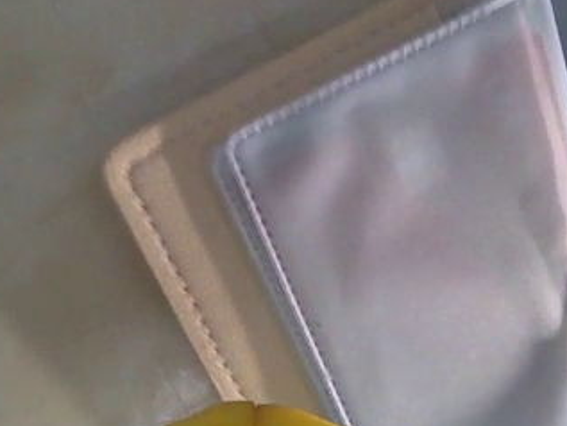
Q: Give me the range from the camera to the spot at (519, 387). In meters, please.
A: 0.142 metres
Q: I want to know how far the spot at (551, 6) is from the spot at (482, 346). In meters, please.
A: 0.062 metres
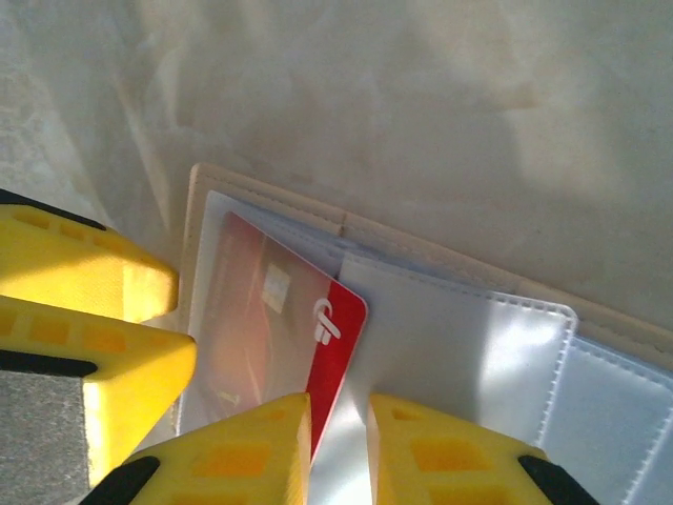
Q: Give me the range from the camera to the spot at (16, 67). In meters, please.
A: 0.239 metres
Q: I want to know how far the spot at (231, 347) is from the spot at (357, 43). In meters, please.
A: 0.093 metres
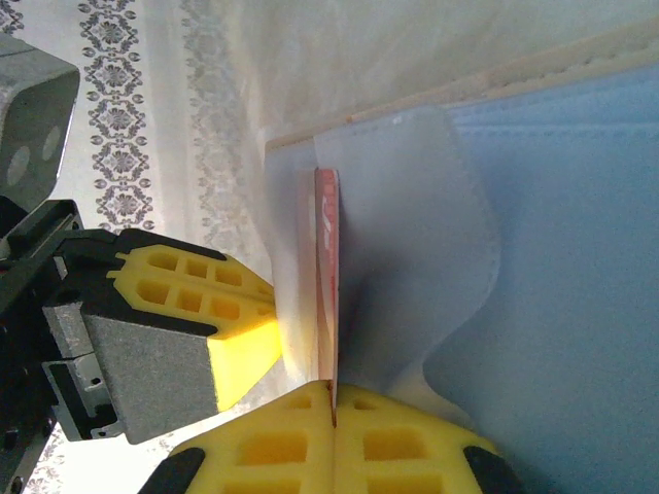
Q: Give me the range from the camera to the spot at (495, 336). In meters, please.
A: 0.065 metres
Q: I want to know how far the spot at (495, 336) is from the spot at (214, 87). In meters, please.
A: 0.637 metres
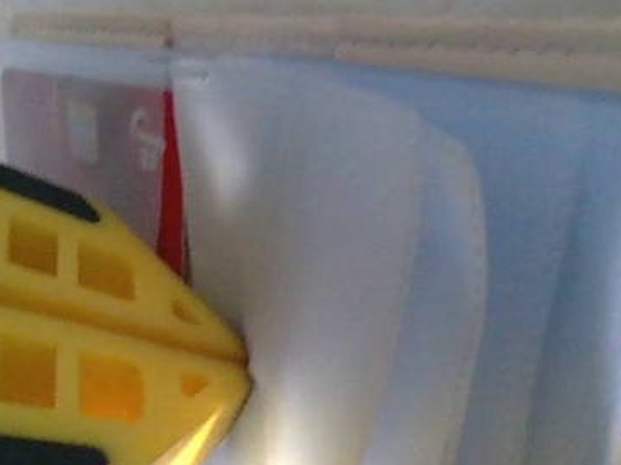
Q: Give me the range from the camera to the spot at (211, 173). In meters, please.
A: 0.113 metres
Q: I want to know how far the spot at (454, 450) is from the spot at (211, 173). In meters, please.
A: 0.059 metres
